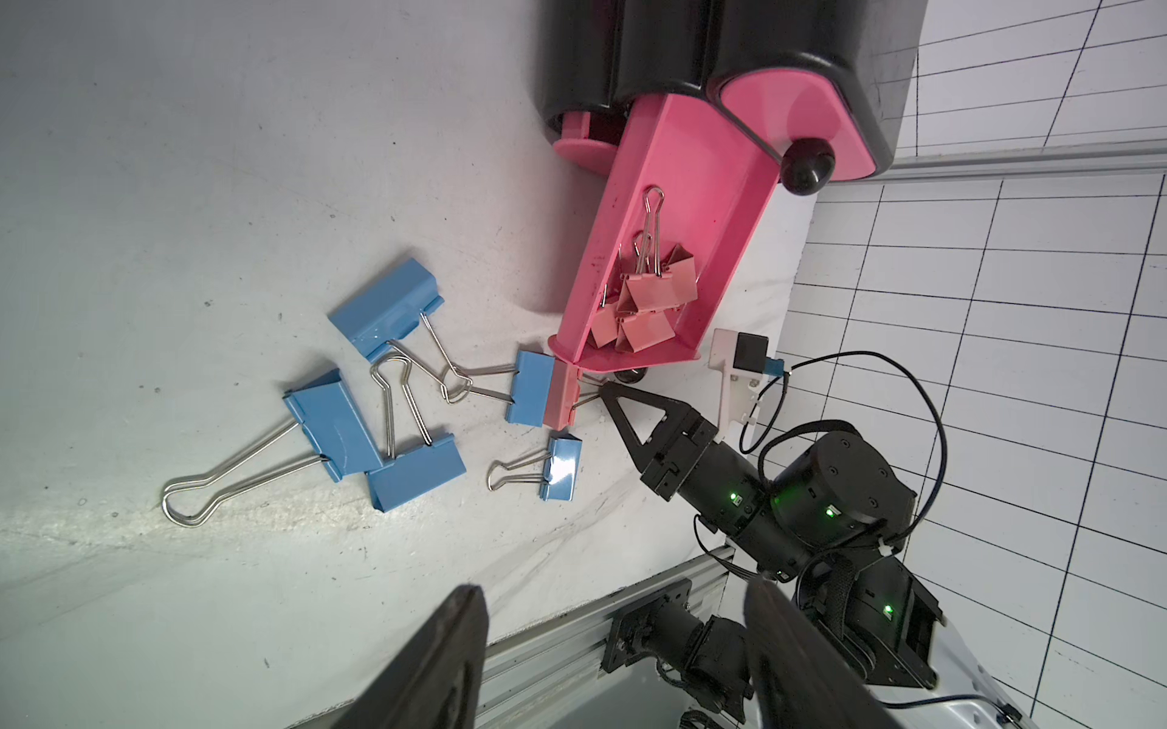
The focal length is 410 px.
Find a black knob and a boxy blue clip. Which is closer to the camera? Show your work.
Black knob: pixel (808, 160), depth: about 23.7 cm
Boxy blue clip: pixel (378, 317), depth: about 21.1 cm
Depths: 21.1 < 23.7
Closer: boxy blue clip
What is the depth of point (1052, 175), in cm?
62.7
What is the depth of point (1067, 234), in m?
0.608
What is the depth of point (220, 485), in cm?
18.6
